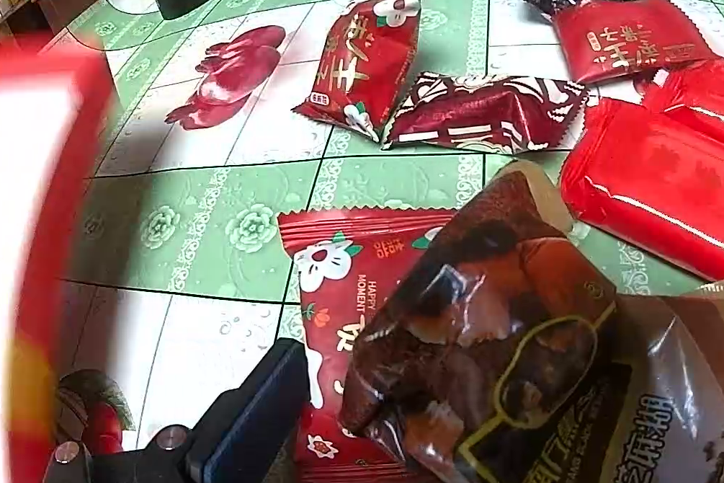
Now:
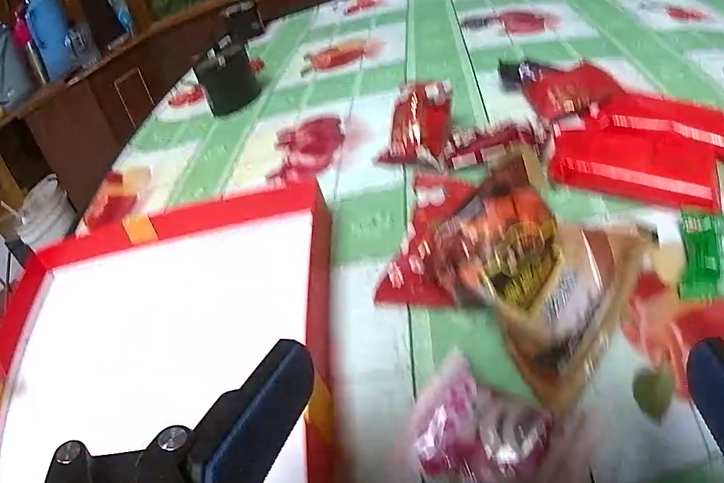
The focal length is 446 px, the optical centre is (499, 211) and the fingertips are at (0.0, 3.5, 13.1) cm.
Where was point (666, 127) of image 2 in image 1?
out of view
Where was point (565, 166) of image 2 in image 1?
[591, 185]
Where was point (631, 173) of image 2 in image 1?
[707, 225]
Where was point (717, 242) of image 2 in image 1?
out of view
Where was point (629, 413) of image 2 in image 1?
out of view
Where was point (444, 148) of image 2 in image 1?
[395, 105]
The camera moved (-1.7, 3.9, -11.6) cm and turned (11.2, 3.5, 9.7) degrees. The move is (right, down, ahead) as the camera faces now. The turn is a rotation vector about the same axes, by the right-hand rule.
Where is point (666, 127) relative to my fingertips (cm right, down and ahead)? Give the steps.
In image 1: out of view, so can't triangulate
Depth: about 26.4 cm
Right of the camera: about 10.5 cm
Down from the camera: about -5.3 cm
From the fingertips = (right, down, depth) - fingertips = (10.5, -5.3, 26.4) - (0.0, 3.5, 13.1) = (10.5, -8.8, 13.3) cm
Would the fingertips close on that exact spot? no
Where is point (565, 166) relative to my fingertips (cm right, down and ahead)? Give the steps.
In image 1: (591, 185)
Lens distortion: small
Corrected for the turn = (591, 185) rotated by (-11.2, -3.5, -9.7) degrees = (565, 259)
Shift in y = 259 - 166 = 93 px
Pixels from centre = 259 - 211 = 48 px
Depth = (focal length * move down - pixels from centre * move ahead) / shift = (446 * 3.9 - 48 * (-11.6)) / 93 = (1739.4 - (-556.8)) / 93 = 2296.2 / 93 = 24.7 cm
Right of the camera = (x - centre x) * depth / focal length = (565 - 499) * 24.7 / 446 = 3.7 cm
Down from the camera = (y - centre y) * depth / focal length = (166 - 211) * 24.7 / 446 = -2.5 cm
From the fingertips = (right, down, depth) - fingertips = (3.7, -2.5, 24.7) - (0.0, 3.5, 13.1) = (3.7, -6.0, 11.6) cm
Would the fingertips close on that exact spot? no
